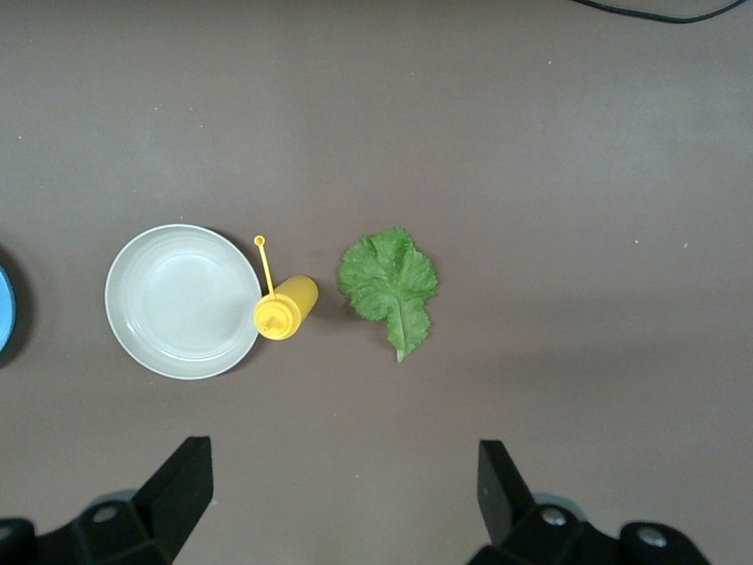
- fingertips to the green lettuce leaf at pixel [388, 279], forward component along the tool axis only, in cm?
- 40.8 centimetres
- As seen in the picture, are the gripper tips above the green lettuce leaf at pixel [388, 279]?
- no
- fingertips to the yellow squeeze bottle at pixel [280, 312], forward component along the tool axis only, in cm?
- 27.7 centimetres
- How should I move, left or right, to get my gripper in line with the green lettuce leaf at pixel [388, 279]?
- right
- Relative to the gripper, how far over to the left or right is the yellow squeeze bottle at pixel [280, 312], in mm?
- left by 81 millimetres
